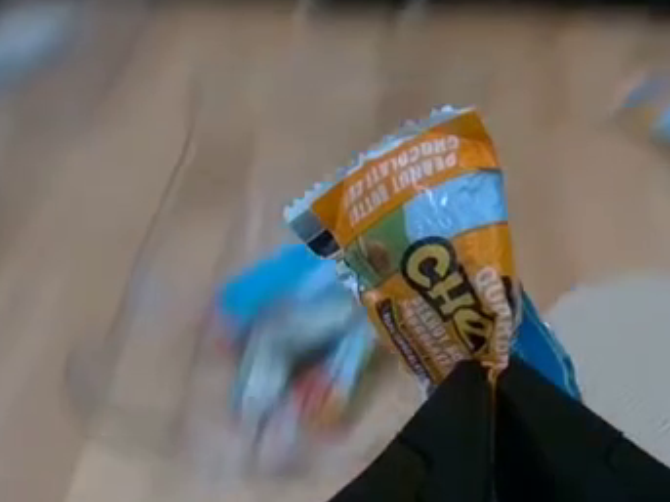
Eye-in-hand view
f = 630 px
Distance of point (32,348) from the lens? The z-distance from the camera to point (32,348) is 38.6 cm.
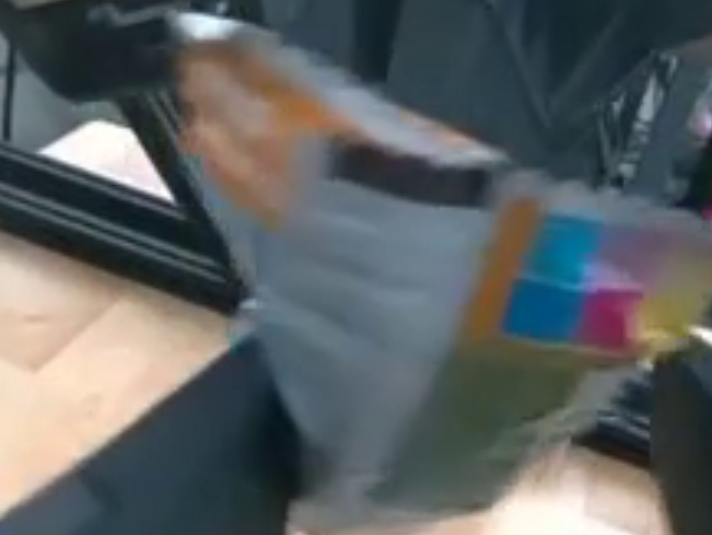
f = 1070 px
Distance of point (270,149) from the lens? The z-distance from the camera to point (270,149) is 7.8 cm.
